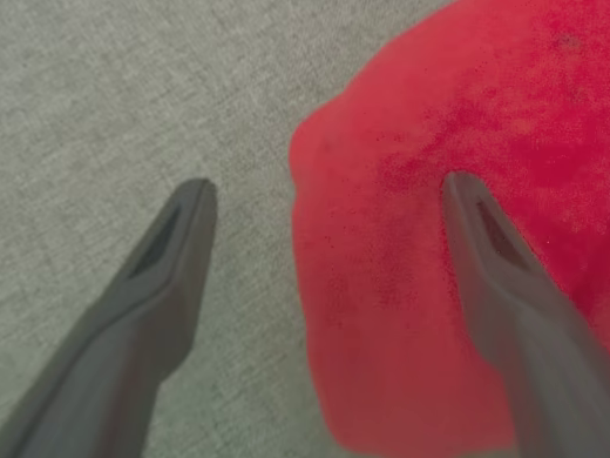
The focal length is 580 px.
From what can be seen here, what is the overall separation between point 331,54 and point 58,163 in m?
0.08

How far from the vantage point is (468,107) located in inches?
3.93

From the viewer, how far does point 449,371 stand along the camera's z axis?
101 millimetres

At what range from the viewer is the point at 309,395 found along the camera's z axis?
0.438 ft

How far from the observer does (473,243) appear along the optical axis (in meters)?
0.08

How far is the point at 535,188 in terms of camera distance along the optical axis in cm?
9.8

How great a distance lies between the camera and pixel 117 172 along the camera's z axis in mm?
153

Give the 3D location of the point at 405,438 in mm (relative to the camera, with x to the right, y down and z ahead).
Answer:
(18, 38, 109)

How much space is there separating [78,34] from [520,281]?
0.14 metres

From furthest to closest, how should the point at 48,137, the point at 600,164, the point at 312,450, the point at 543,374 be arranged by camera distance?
the point at 48,137 > the point at 312,450 > the point at 600,164 > the point at 543,374

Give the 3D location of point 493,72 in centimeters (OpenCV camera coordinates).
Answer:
(3.4, -2.8, 9.8)

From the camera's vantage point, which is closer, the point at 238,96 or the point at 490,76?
the point at 490,76

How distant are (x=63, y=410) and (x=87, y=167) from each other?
0.324 ft

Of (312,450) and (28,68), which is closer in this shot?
(312,450)

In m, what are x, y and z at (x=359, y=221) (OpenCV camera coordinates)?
(0.010, -0.001, 0.106)

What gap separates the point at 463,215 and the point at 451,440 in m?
0.04

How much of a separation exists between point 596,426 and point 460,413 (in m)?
0.04

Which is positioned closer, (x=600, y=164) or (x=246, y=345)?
(x=600, y=164)

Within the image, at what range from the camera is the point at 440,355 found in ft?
0.33

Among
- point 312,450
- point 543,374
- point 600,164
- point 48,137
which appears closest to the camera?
point 543,374

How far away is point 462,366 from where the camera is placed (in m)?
0.10

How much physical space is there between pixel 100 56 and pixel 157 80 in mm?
20

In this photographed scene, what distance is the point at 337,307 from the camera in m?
0.11
